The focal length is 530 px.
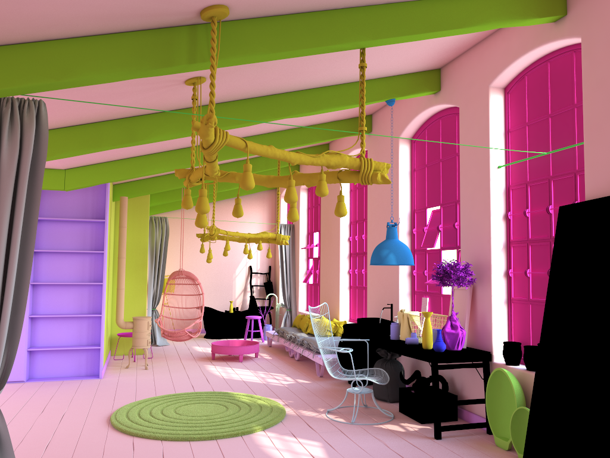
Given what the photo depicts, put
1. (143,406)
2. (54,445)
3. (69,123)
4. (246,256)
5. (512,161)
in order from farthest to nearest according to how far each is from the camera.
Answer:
(246,256), (143,406), (512,161), (69,123), (54,445)

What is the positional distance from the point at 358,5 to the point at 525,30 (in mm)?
2063

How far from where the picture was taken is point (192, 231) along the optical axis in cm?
1366

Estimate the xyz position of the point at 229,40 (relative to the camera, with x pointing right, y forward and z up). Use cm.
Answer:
(-53, 367, 135)

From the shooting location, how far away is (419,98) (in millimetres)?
7018

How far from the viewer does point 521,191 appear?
5380 mm

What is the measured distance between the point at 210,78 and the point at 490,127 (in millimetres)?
3342

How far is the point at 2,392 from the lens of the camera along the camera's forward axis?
6.85 m

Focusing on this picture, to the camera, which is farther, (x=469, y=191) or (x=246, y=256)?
(x=246, y=256)

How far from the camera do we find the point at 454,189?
6553mm

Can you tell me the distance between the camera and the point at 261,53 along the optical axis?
374cm

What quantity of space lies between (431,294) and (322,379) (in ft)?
7.16

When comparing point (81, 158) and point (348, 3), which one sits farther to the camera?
point (81, 158)

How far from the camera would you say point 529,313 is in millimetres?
5212

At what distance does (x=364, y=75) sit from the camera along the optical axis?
4.12m

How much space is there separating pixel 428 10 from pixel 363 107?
0.94 meters

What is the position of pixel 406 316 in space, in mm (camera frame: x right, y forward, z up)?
(1202, 6254, -961)

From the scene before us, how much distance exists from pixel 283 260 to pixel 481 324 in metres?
7.12

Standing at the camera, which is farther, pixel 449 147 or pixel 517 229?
pixel 449 147

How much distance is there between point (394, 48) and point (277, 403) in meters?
4.17

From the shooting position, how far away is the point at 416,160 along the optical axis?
749 cm

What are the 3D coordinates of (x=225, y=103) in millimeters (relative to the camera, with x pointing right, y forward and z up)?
(-858, 5698, 1418)

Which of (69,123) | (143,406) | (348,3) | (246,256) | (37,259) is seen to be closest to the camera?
(348,3)
